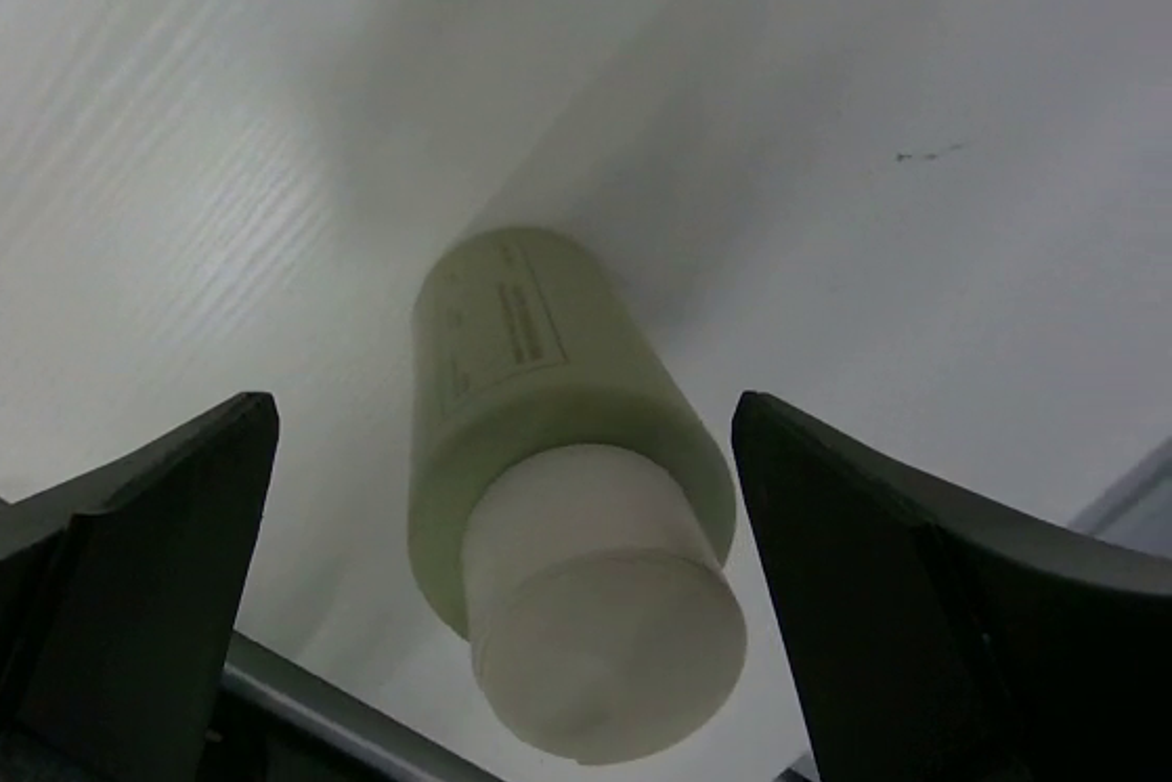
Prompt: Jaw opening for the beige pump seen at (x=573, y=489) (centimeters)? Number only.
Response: 6.5

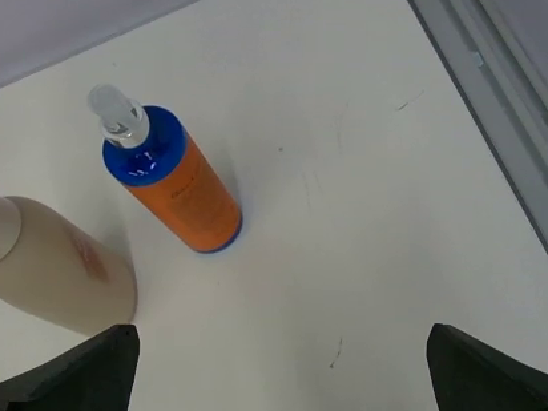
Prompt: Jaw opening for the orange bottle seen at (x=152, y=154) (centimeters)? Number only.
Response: 5.3

